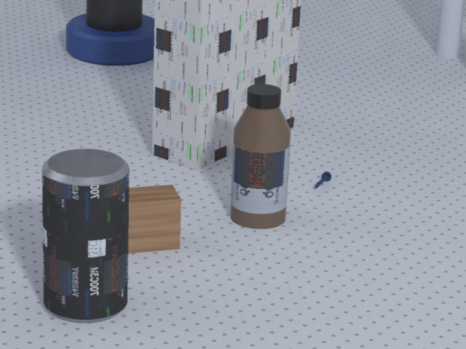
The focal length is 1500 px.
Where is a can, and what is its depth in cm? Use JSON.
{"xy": [85, 235], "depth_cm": 112.1}
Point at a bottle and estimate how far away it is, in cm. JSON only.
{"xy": [261, 161], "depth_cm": 130.3}
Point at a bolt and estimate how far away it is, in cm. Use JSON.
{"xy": [324, 177], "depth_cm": 142.8}
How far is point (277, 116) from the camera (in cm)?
130.2
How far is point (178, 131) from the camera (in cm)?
144.9
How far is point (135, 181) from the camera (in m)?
1.42
